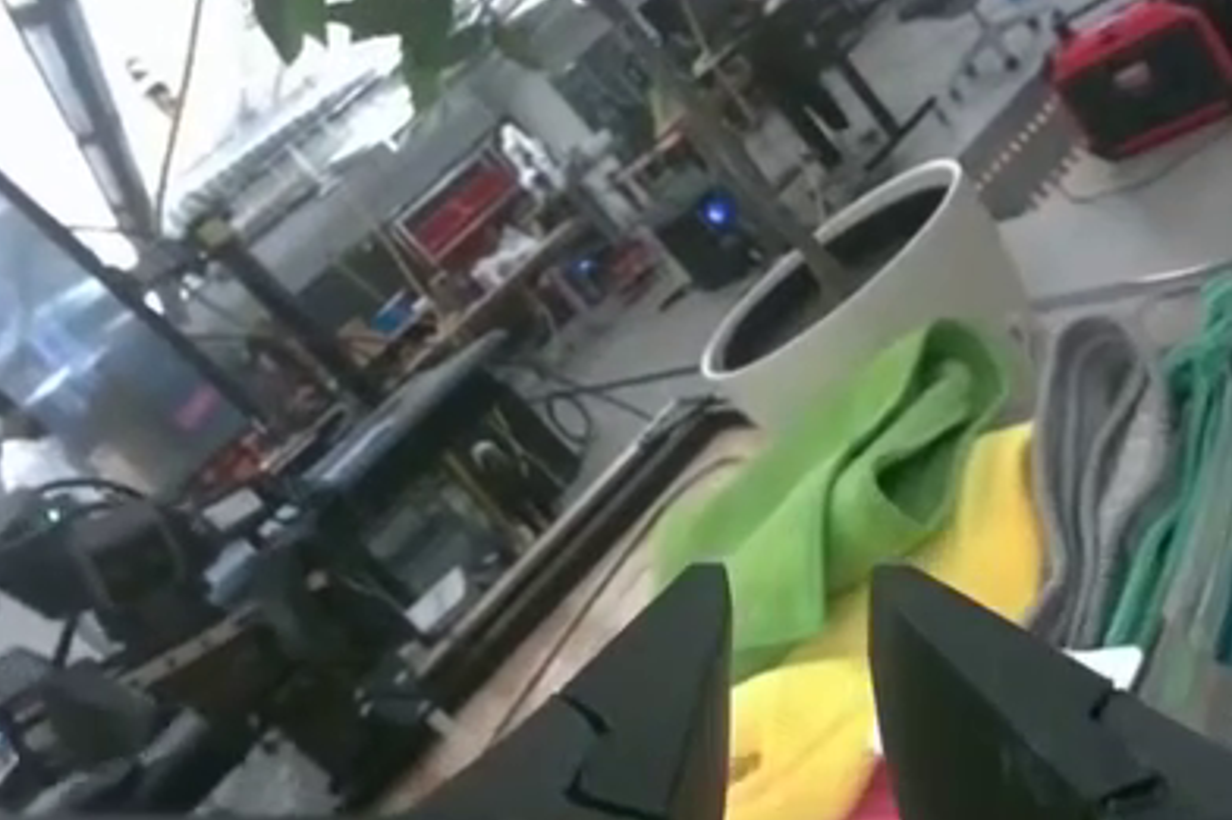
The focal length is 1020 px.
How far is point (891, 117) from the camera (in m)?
4.83
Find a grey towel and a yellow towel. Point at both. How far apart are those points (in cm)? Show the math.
Grey towel: pixel (1107, 403), depth ~ 24.4 cm
Yellow towel: pixel (806, 702), depth ~ 25.2 cm
Offset in the image plane ~ 10.3 cm
Depth offset = 25.2 - 24.4 = 0.8 cm
Distance = sqrt(offset in the image plane**2 + depth offset**2) = sqrt(10.3**2 + 0.8**2) = 10.3 cm
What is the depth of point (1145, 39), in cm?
310.3
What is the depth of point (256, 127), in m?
4.22
